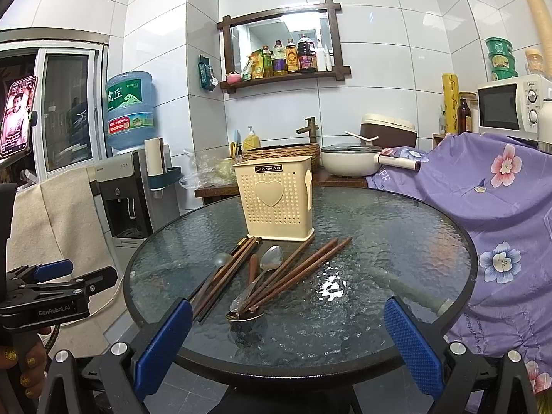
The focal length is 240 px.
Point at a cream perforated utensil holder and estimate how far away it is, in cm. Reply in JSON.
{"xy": [275, 186], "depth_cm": 42.8}
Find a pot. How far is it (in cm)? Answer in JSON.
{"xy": [347, 159], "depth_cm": 91.1}
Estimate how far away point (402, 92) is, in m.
1.102
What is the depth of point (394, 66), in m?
1.044
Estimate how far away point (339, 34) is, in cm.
101.0
